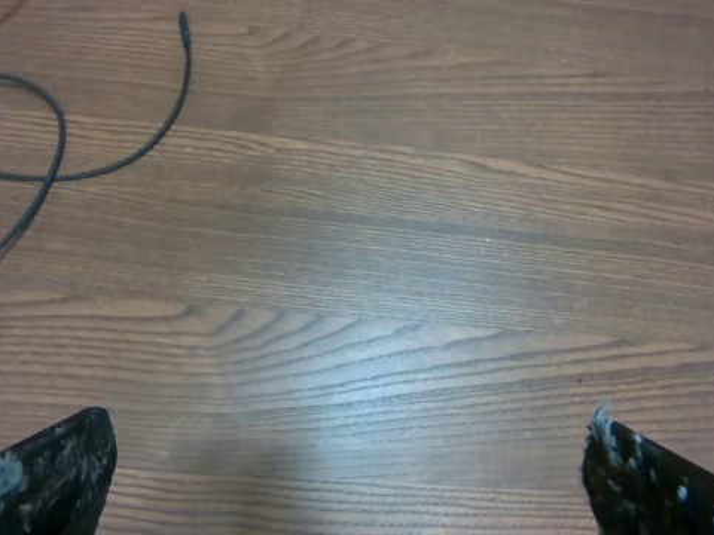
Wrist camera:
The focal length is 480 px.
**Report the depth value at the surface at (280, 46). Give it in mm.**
468 mm from the camera.

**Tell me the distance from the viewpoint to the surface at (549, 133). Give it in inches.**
I'd estimate 18.5 in.

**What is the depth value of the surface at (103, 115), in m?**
I'd estimate 0.422 m.

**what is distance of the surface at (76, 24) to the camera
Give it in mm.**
Close to 451 mm.

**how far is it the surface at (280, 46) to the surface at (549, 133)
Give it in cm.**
Around 27.5 cm, point to point.

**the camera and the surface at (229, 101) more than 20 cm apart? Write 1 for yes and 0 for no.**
1

